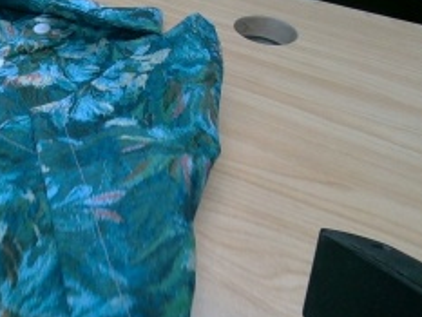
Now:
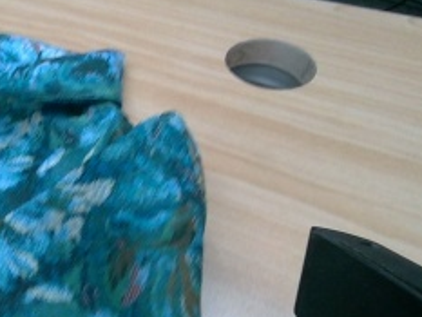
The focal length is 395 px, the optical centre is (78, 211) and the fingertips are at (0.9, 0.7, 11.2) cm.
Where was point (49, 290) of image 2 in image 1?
[121, 120]
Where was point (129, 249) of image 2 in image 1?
[178, 84]
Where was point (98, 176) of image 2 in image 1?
[160, 48]
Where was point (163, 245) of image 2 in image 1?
[199, 82]
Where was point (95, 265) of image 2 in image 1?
[154, 99]
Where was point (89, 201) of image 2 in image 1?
[153, 63]
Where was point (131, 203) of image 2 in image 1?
[181, 58]
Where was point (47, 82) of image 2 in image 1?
[112, 18]
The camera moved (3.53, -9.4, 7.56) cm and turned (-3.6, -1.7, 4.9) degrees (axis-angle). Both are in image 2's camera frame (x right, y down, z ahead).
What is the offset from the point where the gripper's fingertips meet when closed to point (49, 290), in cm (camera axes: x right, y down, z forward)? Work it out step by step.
Same point in image 1: (121, 120)
Lens distortion: small
With the camera's turn undone = (121, 120) rotated by (3.6, 1.7, -4.9) degrees = (125, 89)
Shift in y = 89 - 290 = -201 px
Pixels from centre = 89 - 211 = -122 px
Depth = (focal length * move down - pixels from centre * move ahead) / shift = (395 * (-9.4) - (-122) * 7.56) / (-201) = (-3713 - (-922.32)) / (-201) = -2790.68 / (-201) = 13.9 cm
Right of the camera = (x - centre x) * depth / focal length = (49 - 78) * 13.9 / 395 = -1.0 cm
Down from the camera = (y - centre y) * depth / focal length = (290 - 211) * 13.9 / 395 = 2.8 cm
Offset = (right, down, depth) - fingertips = (-1.0, 2.8, 13.9) - (0.9, 0.7, 11.2) = (-1.9, 2.1, 2.7) cm
Between the fingers? no
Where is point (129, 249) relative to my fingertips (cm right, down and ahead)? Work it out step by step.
Same point in image 1: (178, 84)
Lens distortion: small
With the camera's turn undone = (178, 84) rotated by (3.6, 1.7, -4.9) degrees = (180, 46)
Shift in y = 46 - 249 = -203 px
Pixels from centre = 46 - 211 = -165 px
Depth = (focal length * move down - pixels from centre * move ahead) / shift = (395 * (-9.4) - (-165) * 7.56) / (-203) = (-3713 - (-1247.4)) / (-203) = -2465.6 / (-203) = 12.1 cm
Right of the camera = (x - centre x) * depth / focal length = (129 - 78) * 12.1 / 395 = 1.6 cm
Down from the camera = (y - centre y) * depth / focal length = (249 - 211) * 12.1 / 395 = 1.2 cm
Offset = (right, down, depth) - fingertips = (1.6, 1.2, 12.1) - (0.9, 0.7, 11.2) = (0.7, 0.5, 0.9) cm
Between the fingers? maybe
